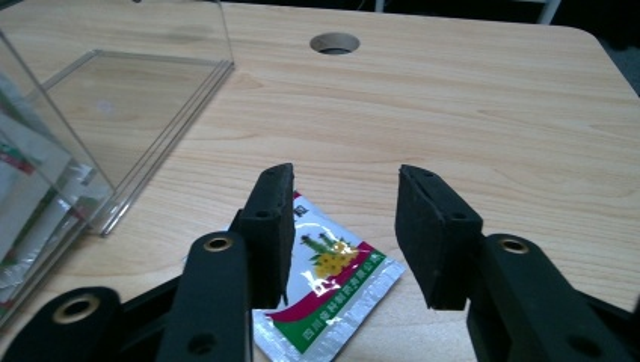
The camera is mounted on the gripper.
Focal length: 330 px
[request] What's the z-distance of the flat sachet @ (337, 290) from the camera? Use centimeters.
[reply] 14.9 centimeters
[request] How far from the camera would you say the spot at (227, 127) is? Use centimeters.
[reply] 23.9 centimeters
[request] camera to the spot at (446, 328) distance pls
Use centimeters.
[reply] 14.4 centimeters
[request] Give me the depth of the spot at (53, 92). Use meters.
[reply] 0.137 meters
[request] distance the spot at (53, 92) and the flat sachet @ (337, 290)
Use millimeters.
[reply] 149 millimeters
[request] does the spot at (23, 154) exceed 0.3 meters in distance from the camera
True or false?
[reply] false
